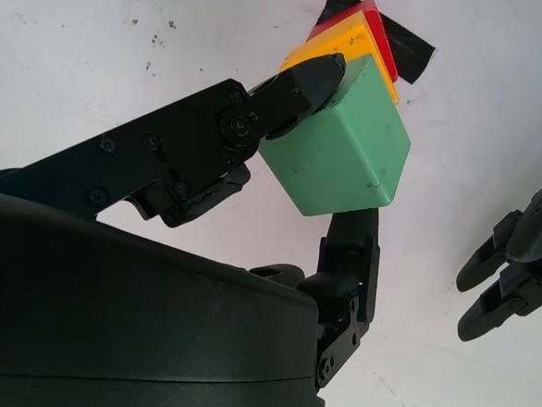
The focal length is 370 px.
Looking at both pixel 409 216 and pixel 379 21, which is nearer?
pixel 379 21

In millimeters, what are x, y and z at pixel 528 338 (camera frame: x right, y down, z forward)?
(314, 164, 423)

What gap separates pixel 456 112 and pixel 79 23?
315 millimetres

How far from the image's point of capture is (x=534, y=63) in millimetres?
255

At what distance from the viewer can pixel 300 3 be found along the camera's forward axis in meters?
0.263

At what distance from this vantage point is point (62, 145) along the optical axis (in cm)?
37.7

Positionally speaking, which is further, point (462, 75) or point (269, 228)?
point (269, 228)

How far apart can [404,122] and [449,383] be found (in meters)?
0.414

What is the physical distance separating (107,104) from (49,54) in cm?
5.9

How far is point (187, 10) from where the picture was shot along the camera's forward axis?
28.1 centimetres

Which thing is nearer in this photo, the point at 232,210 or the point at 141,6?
the point at 141,6

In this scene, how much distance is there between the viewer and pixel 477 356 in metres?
0.460

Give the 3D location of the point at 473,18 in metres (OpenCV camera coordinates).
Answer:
(0.141, -0.129, 0.247)

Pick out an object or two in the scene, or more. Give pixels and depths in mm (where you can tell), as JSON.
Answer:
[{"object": "green block", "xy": [340, 147]}, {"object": "yellow block", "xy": [331, 38], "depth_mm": 188}, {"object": "red block", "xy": [378, 32]}]

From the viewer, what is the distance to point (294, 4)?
264mm

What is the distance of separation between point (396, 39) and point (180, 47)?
168 mm

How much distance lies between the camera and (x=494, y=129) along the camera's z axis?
0.289 m

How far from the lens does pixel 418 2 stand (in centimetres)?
24.8
